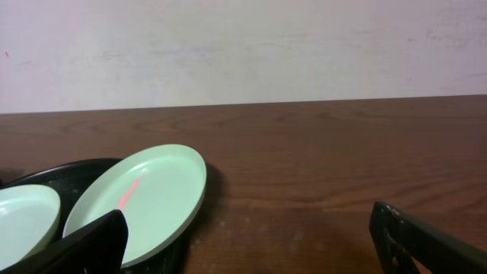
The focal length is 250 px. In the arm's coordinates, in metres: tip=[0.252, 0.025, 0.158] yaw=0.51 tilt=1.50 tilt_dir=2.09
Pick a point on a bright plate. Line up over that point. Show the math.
Bright plate: at (151, 186)
Where the gripper would land: below the image
Offset right in the image ≈ -0.147 m
Offset up in the image ≈ 0.208 m
Image right, in the arm's axes = (cos(yaw), sin(yaw)) = (cos(0.51), sin(0.51)) = (0.873, 0.488)
Image up, in the arm's axes = (-sin(yaw), cos(yaw)) = (-0.488, 0.873)
Move = offset right · image right + offset up · image up = -0.147 · (0.873, 0.488) + 0.208 · (-0.488, 0.873) = (-0.230, 0.110) m
Goal = tip + move = (0.252, 0.025) + (-0.230, 0.110) = (0.022, 0.135) m
Length of the move = √((-0.230)² + 0.110²) = 0.255 m
Lined up before moving (within 0.02 m)? 0.255 ≥ 0.02, so no
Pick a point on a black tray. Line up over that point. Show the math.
Black tray: at (70, 177)
Where the gripper would land: below the image
Offset right in the image ≈ -0.305 m
Offset up in the image ≈ 0.256 m
Image right, in the arm's axes = (cos(yaw), sin(yaw)) = (cos(0.51), sin(0.51)) = (0.873, 0.488)
Image up, in the arm's axes = (-sin(yaw), cos(yaw)) = (-0.488, 0.873)
Move = offset right · image right + offset up · image up = -0.305 · (0.873, 0.488) + 0.256 · (-0.488, 0.873) = (-0.391, 0.075) m
Goal = tip + move = (0.252, 0.025) + (-0.391, 0.075) = (-0.139, 0.100) m
Length of the move = √((-0.391)² + 0.075²) = 0.398 m
Lined up before moving (within 0.02 m)? 0.398 ≥ 0.02, so no
